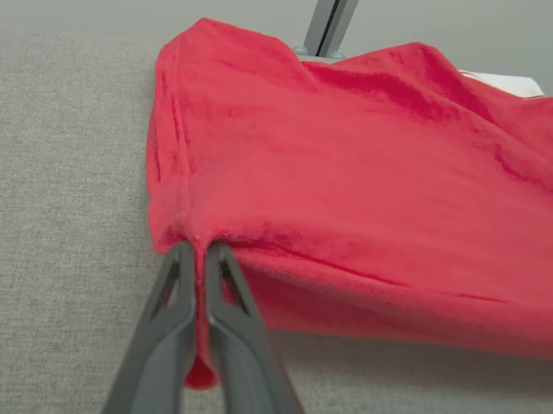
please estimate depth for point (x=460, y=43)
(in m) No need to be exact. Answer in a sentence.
The range from the camera to point (x=460, y=43) is 0.78 meters.

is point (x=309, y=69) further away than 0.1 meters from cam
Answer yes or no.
yes

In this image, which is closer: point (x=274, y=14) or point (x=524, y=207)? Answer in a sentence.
For point (x=274, y=14) versus point (x=524, y=207), closer to the camera is point (x=524, y=207).

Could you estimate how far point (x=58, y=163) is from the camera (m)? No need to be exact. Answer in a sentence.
Relative to the camera, point (x=58, y=163) sits at a depth of 0.21 meters.

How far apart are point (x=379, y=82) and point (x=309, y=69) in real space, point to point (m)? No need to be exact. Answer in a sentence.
The actual distance between point (x=379, y=82) and point (x=309, y=69) is close to 0.05 meters.

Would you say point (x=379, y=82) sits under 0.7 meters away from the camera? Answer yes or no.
yes

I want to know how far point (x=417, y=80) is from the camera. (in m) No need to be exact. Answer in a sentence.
From where the picture was taken, point (x=417, y=80) is about 0.35 meters away.

